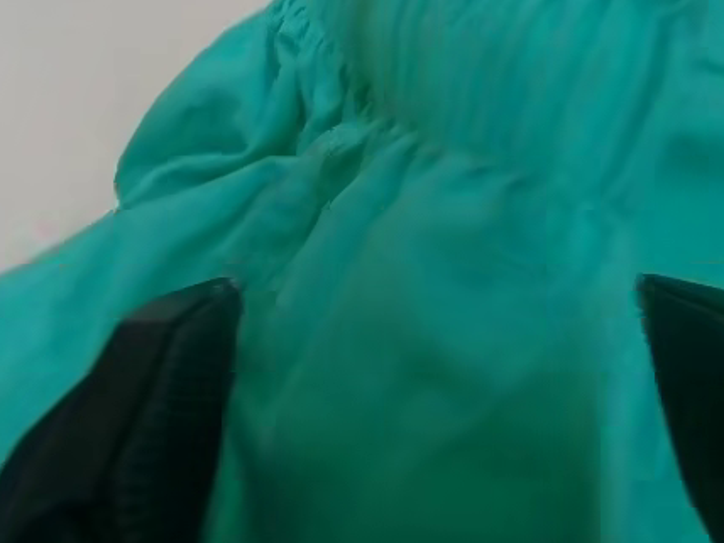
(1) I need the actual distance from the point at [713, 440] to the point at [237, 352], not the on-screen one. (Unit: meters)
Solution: I get 0.066 m.
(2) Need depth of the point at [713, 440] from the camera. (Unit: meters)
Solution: I'd estimate 0.081 m.
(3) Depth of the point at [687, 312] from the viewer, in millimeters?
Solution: About 86 mm.
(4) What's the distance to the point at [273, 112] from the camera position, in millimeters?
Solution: 152 mm, roughly.
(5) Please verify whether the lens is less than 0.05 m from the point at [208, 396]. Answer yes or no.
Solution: no
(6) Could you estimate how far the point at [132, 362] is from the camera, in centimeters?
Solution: Its depth is about 7.4 cm.
